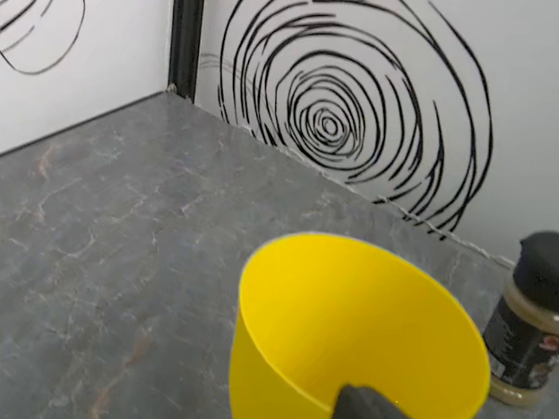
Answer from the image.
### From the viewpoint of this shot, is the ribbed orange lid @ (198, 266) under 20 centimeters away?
not in this picture

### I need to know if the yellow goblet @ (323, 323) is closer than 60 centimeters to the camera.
yes

